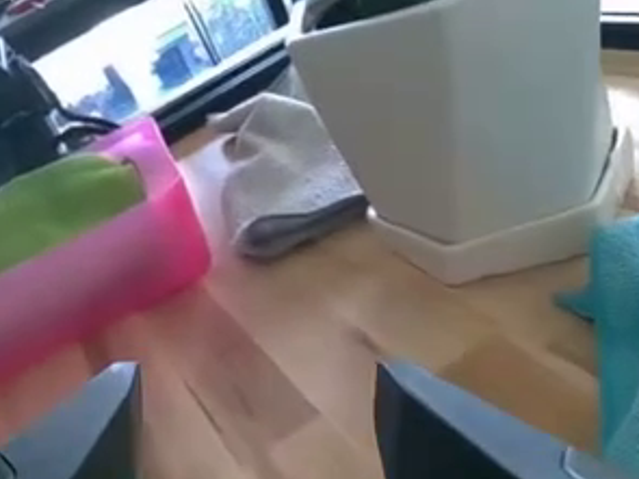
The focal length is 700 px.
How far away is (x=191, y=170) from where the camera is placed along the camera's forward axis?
63.8 cm

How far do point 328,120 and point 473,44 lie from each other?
83 mm

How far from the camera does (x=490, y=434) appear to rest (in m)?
0.082

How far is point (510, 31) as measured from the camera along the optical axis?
11.36 inches

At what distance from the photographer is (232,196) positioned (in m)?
0.499

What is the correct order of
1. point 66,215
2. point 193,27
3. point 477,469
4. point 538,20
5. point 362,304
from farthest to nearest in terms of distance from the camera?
1. point 193,27
2. point 66,215
3. point 362,304
4. point 538,20
5. point 477,469

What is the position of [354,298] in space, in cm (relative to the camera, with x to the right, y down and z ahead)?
(1.7, 3.2, 38.4)

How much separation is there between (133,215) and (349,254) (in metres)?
0.133

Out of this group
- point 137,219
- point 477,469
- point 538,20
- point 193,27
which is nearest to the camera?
point 477,469

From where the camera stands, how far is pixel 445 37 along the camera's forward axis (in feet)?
0.925

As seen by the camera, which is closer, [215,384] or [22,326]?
[215,384]

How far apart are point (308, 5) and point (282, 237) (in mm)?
141

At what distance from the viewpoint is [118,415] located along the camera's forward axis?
0.081m

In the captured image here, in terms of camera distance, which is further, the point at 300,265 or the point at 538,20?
the point at 300,265

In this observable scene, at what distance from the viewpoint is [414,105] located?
0.308m

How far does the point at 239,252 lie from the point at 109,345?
0.339 ft

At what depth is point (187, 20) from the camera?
2964 millimetres

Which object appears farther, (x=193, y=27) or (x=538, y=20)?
(x=193, y=27)

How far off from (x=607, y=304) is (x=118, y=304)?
0.949ft

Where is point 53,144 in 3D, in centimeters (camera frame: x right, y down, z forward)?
(-26.3, -9.5, 66.7)

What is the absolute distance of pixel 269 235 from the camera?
0.442 m

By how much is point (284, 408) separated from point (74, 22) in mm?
983

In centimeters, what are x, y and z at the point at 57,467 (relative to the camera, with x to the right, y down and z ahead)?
(-2.6, 2.3, 6.6)
